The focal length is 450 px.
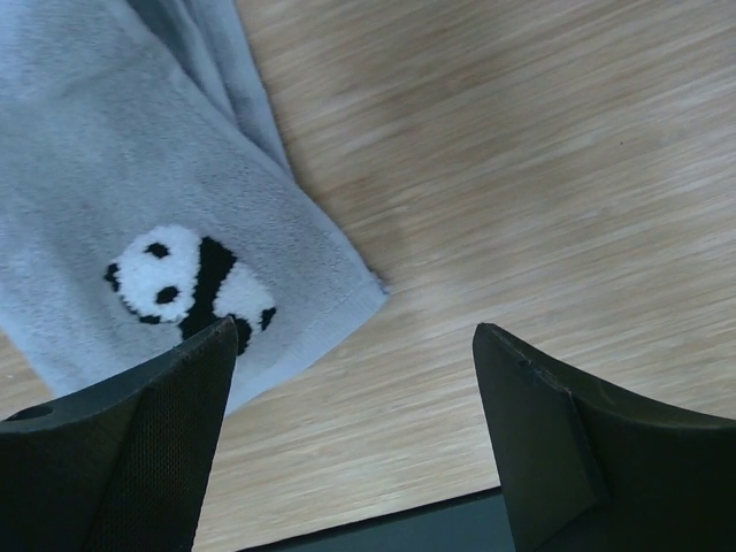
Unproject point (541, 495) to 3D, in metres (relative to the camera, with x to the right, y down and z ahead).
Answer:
(0.038, 0.047, 0.098)

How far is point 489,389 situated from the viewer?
0.441 feet

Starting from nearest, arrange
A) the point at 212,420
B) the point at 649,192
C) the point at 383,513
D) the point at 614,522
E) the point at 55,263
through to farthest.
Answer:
the point at 614,522 → the point at 212,420 → the point at 55,263 → the point at 649,192 → the point at 383,513

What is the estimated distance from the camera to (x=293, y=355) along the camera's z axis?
0.746ft

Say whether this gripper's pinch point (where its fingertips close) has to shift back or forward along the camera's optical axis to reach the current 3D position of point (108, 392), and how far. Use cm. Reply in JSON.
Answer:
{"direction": "back", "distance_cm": 5.9}

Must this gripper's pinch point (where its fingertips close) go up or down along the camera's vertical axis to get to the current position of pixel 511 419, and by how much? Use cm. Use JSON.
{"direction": "down", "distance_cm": 1.8}

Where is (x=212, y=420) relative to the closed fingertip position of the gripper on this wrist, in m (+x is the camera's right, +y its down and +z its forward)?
(-0.041, 0.022, -0.023)

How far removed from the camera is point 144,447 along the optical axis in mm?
87

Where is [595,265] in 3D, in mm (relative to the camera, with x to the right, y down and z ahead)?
(103, -6, 205)

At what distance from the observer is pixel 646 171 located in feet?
0.624

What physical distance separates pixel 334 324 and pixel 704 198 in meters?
0.174

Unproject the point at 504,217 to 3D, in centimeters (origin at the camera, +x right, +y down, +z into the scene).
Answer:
(6.0, -2.7, 20.0)

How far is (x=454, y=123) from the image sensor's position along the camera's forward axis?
0.618 feet

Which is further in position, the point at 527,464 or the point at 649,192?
the point at 649,192

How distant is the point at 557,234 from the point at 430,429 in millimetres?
120

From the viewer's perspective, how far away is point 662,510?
6.2 cm

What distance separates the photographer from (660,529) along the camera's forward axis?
0.211 ft

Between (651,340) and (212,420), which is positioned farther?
(651,340)

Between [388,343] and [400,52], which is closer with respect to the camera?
[400,52]

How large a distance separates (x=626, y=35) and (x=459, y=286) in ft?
0.396

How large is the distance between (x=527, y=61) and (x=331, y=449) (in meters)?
0.212

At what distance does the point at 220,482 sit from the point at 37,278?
6.13 inches

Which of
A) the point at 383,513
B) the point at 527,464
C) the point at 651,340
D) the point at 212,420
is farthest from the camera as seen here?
the point at 383,513

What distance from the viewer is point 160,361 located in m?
0.110

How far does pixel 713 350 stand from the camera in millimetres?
216

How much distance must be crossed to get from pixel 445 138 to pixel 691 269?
0.128m

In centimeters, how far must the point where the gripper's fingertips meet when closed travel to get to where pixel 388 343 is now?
7.8
